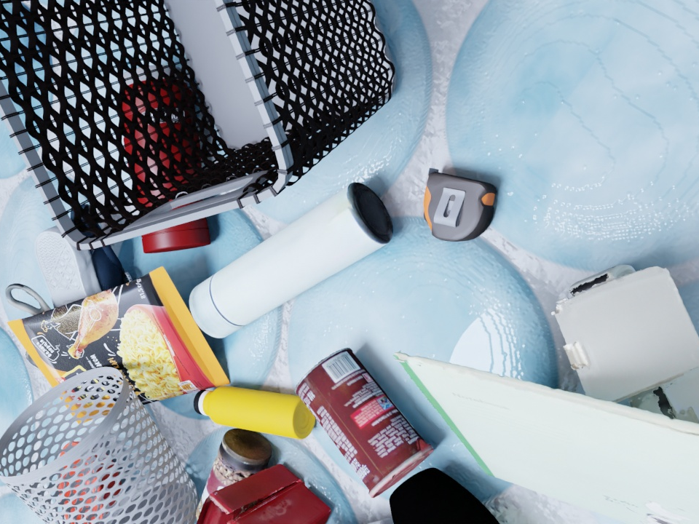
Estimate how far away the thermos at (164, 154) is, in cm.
76.6
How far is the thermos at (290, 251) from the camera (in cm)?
67.2
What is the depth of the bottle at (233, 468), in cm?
73.1
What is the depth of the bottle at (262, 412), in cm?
72.1
